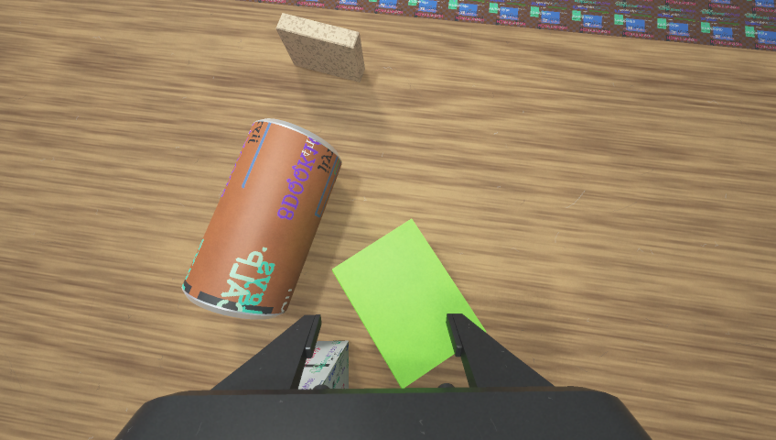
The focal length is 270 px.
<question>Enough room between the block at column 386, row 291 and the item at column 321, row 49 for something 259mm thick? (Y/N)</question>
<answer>N</answer>
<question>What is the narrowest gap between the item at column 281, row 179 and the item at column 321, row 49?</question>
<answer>approximately 78mm</answer>
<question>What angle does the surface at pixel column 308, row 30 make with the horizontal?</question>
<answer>approximately 2 degrees</answer>
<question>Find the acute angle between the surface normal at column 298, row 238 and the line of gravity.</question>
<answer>approximately 66 degrees</answer>
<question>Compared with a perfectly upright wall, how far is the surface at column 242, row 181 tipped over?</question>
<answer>approximately 73 degrees</answer>
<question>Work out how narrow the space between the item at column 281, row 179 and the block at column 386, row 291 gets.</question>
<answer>approximately 28mm</answer>
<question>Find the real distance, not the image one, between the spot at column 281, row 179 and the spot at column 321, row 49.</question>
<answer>approximately 123mm</answer>
